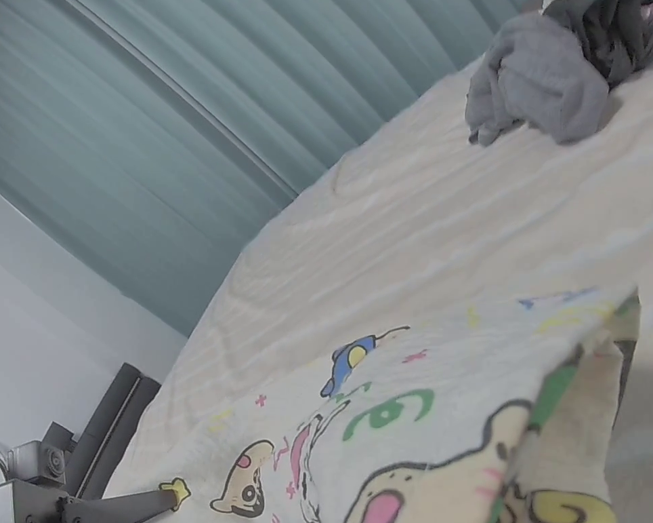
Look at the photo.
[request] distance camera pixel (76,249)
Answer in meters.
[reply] ~2.43 m
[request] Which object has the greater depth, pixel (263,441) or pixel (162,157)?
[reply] pixel (162,157)
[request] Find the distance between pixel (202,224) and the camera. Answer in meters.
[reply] ~2.09 m
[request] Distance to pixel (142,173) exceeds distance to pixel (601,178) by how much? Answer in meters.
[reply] ~1.70 m
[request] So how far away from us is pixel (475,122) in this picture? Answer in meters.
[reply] ~0.55 m
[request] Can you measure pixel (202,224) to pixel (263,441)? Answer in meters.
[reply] ~2.07 m
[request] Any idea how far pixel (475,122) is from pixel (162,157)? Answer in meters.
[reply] ~1.79 m
